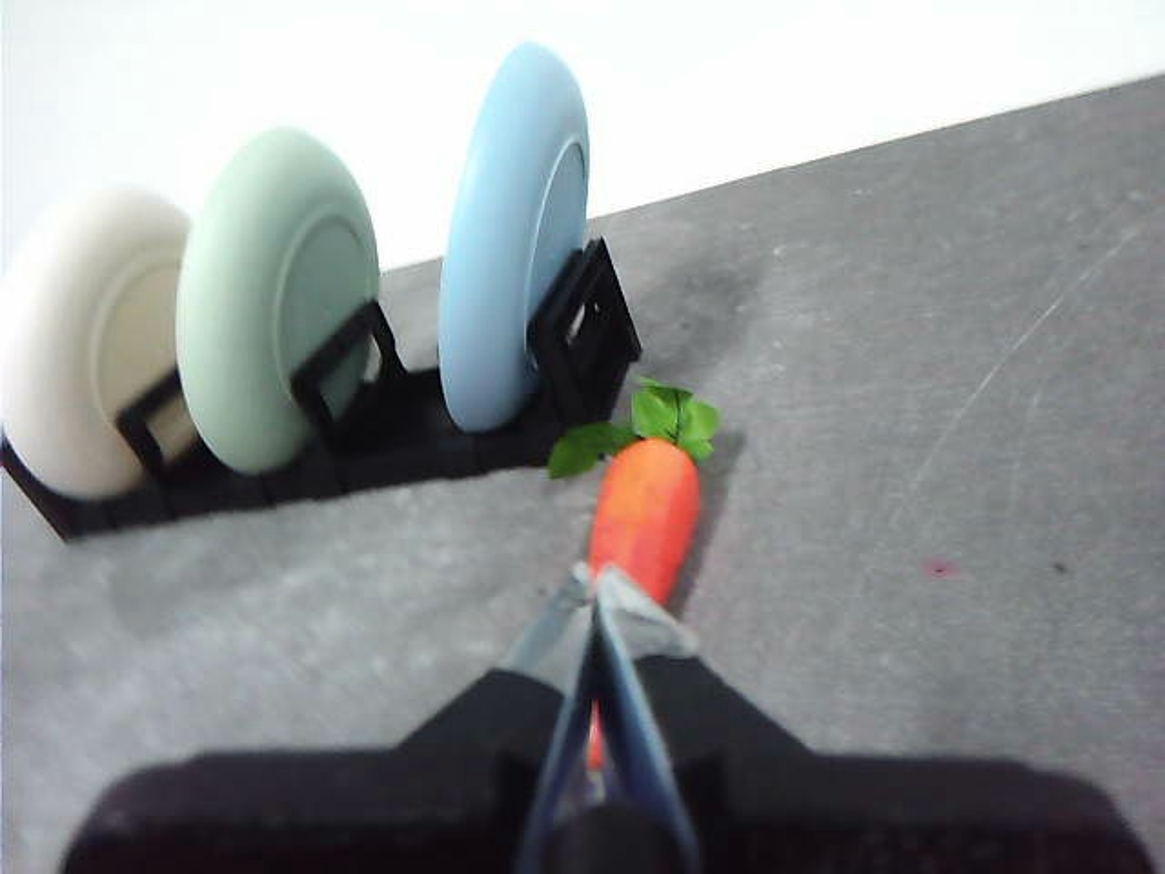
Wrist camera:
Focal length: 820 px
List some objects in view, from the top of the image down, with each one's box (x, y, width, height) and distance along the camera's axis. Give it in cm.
1. blue plate: [439, 44, 151, 388]; 35.4 cm
2. green plate: [177, 129, 202, 344]; 41.5 cm
3. white plate: [4, 188, 191, 311]; 46.4 cm
4. orange toy carrot: [548, 379, 171, 226]; 32.1 cm

